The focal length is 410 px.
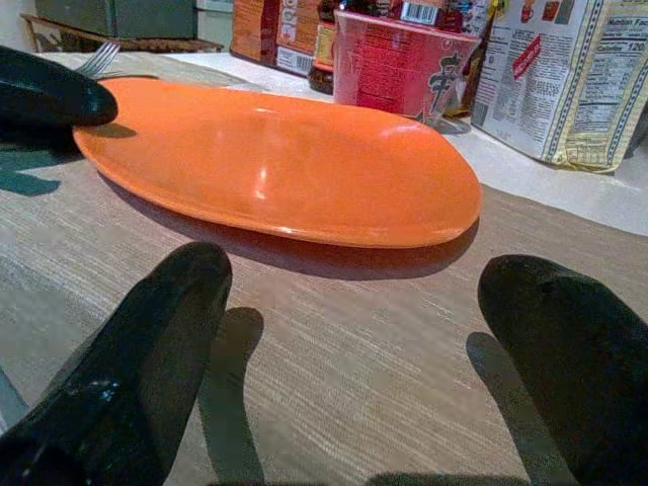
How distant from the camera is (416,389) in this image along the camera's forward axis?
0.360ft

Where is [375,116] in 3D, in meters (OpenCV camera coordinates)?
(0.038, -0.089, 0.303)

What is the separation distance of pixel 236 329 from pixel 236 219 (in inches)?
1.48

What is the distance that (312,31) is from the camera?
1.594ft

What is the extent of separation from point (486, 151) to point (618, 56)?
10.9 cm

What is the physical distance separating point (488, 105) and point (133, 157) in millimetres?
343

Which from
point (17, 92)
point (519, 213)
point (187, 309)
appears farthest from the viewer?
point (519, 213)

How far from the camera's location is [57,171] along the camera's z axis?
0.184m

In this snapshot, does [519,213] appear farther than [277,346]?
Yes

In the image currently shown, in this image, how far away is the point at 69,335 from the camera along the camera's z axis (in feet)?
0.425

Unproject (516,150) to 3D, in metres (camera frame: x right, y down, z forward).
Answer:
(0.173, -0.079, 0.369)

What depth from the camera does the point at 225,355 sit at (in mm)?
110

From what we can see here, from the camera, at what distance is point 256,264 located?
0.148 meters

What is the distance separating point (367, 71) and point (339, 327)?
26.8 centimetres

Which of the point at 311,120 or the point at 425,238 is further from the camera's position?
the point at 311,120

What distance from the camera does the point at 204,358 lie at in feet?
0.274

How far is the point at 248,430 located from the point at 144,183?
0.107 m

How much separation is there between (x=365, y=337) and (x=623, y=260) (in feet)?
0.499

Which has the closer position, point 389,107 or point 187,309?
point 187,309

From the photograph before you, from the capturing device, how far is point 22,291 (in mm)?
134

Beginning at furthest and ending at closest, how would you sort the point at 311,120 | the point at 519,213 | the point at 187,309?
the point at 311,120 > the point at 519,213 > the point at 187,309

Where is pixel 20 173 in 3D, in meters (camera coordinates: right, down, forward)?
(-0.131, -0.028, 0.178)

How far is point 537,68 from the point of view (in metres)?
0.335
